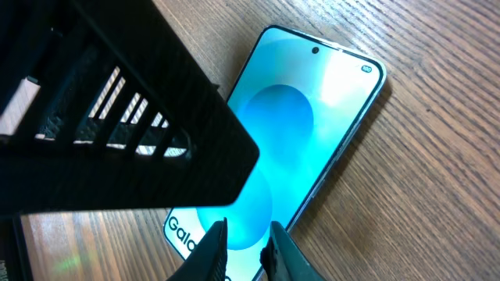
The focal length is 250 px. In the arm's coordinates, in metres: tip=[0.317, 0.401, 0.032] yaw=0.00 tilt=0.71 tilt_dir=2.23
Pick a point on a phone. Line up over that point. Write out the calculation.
Phone: pixel (306, 90)
Where the gripper would land: (279, 217)
Gap right in the picture ~ 0.015 m
Gap up in the picture ~ 0.062 m
Picture right, in the arm's axes = (cos(yaw), sin(yaw)) = (cos(0.00), sin(0.00)) = (1.000, 0.000)
Picture up, in the arm's axes = (-sin(yaw), cos(yaw)) = (0.000, 1.000)
Move = gap right * picture right + gap up * picture up = 0.015 * (1.000, 0.000) + 0.062 * (0.000, 1.000) = (0.015, 0.062) m
Goal = tip + move = (0.317, 0.401) + (0.015, 0.062) = (0.332, 0.463) m
Length of the move = sqrt(0.015**2 + 0.062**2) = 0.064 m
Lined up to begin with (within 0.02 m)? 0.064 >= 0.02, so no
